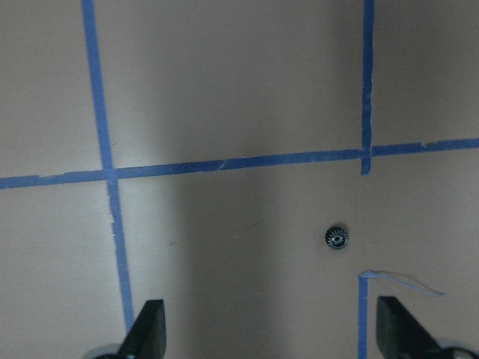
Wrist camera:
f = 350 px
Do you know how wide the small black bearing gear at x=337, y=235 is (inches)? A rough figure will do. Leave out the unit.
1
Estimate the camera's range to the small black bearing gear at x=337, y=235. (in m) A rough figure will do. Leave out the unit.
0.35
